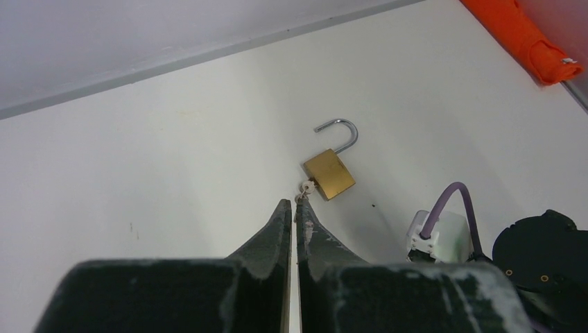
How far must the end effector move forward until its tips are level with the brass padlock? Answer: 20.1 centimetres
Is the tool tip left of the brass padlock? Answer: yes
